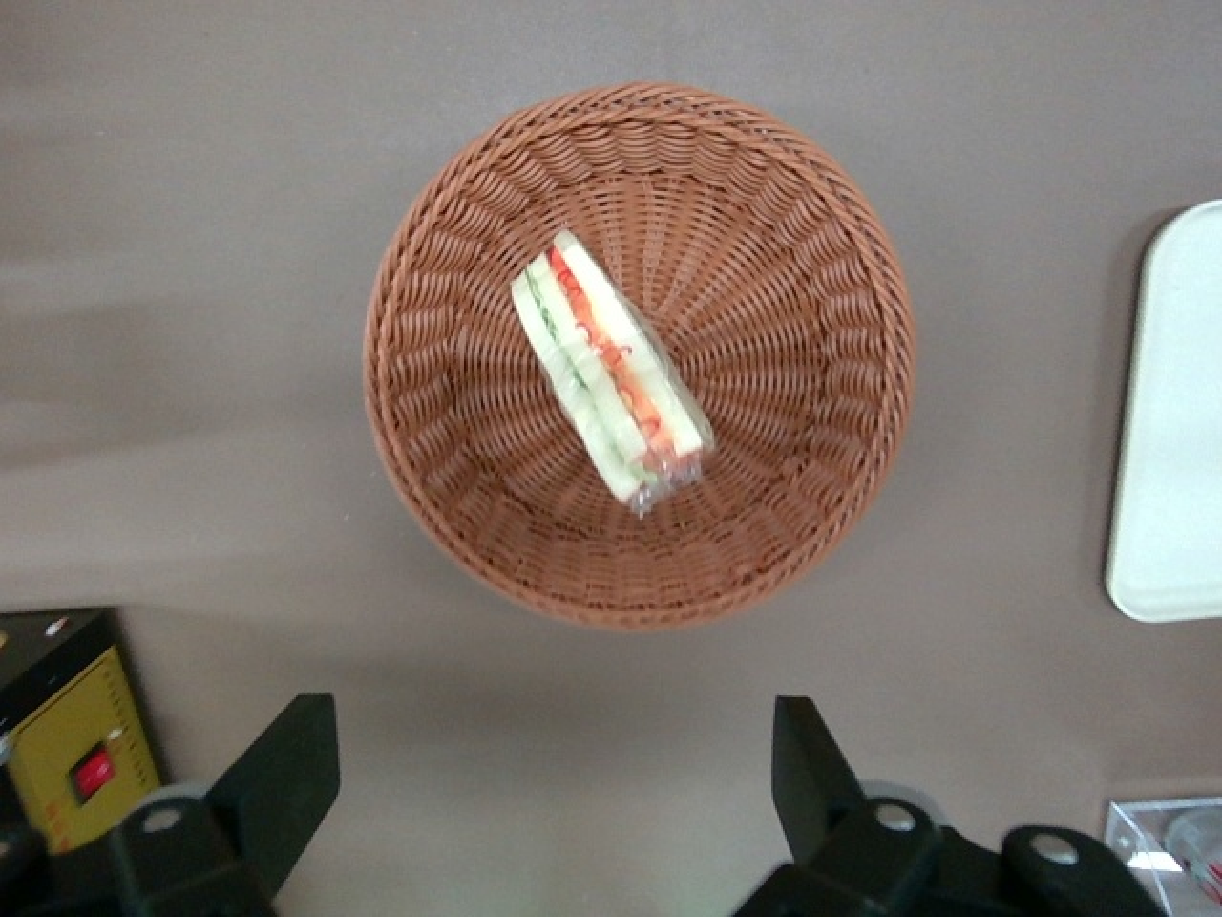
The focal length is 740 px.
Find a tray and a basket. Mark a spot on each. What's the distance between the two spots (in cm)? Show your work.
Tray: at (1169, 423), depth ≈ 45.6 cm
Basket: at (802, 268), depth ≈ 41.5 cm
Offset in the image plane ≈ 25.3 cm
Depth offset = 45.6 - 41.5 = 4.1 cm
Distance = √(offset in the image plane² + depth offset²) = √(25.3² + 4.1²) = 25.6 cm
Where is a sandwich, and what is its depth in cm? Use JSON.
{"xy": [611, 373], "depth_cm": 34.8}
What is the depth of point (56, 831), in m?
0.436
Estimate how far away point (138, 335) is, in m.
0.442
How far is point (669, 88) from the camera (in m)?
0.347
